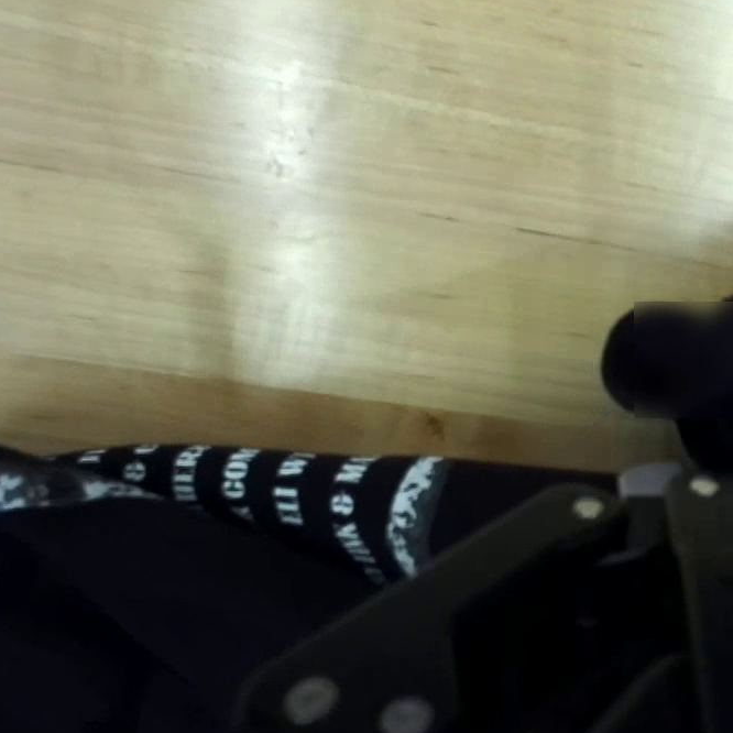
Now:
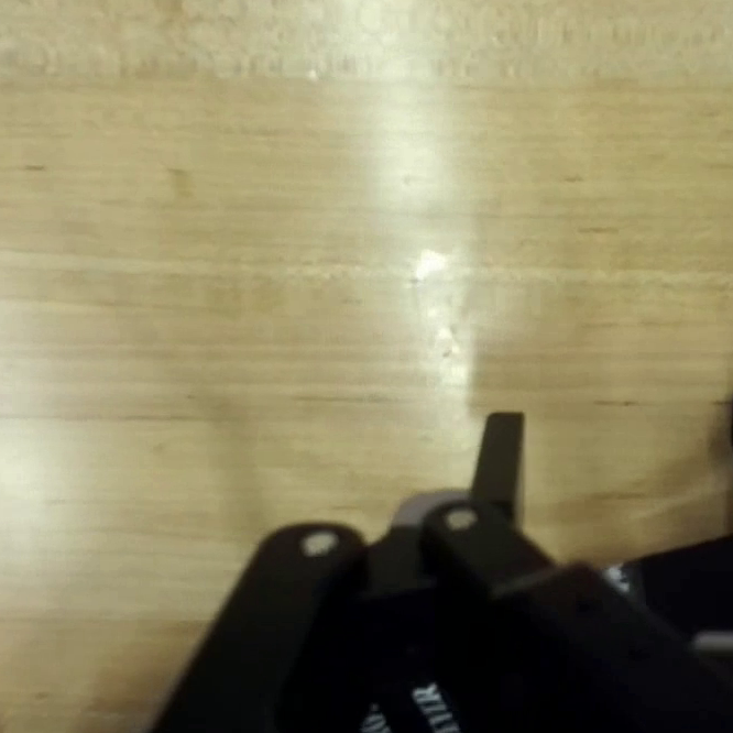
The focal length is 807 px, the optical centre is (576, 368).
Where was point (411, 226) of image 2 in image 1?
[283, 35]
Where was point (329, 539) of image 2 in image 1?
on the gripper
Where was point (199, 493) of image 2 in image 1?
[57, 240]
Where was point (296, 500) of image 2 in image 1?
[147, 258]
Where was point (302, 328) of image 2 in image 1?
[174, 106]
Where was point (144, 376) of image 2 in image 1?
[18, 125]
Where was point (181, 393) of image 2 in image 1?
[51, 146]
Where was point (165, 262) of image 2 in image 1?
[53, 24]
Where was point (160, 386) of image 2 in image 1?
[32, 136]
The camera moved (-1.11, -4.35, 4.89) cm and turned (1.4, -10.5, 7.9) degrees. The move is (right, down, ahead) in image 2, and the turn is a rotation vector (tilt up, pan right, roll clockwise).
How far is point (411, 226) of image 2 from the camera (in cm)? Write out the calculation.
Same point in image 1: (283, 35)
Lens distortion: small
Corrected for the turn = (283, 35) rotated by (-1.4, 10.5, -7.9) degrees = (405, 105)
Disparity in y = 105 - 226 = -121 px
Pixels from centre = 105 - 368 = -263 px
Depth = (focal length * move down - pixels from centre * move ahead) / disparity = (807 * (-4.35) - (-263) * 4.89) / (-121) = (-3510.45 - (-1286.07)) / (-121) = -2224.38 / (-121) = 18.4 cm
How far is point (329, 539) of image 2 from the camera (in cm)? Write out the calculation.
Same point in image 1: it moves with the camera, so can't triangulate
Estimated depth: about 10.9 cm
